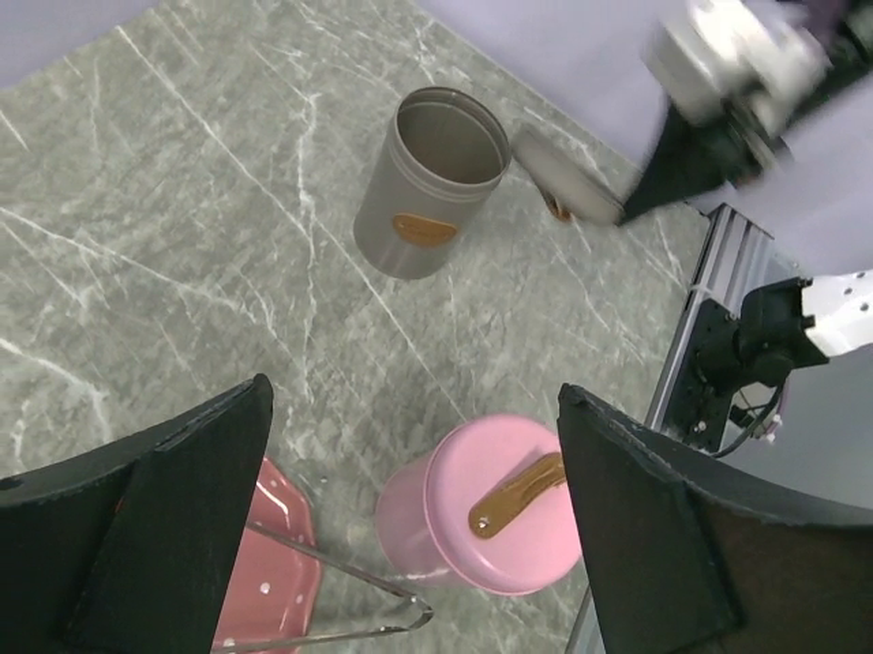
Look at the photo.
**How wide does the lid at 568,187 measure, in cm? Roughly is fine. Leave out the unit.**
3

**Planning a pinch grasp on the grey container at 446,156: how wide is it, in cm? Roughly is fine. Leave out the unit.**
9

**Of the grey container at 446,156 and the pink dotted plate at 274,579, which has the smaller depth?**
pink dotted plate

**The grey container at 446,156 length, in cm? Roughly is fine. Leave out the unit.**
18

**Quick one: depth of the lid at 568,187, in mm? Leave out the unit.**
384

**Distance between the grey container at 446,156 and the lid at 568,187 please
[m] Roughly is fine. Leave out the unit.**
0.16

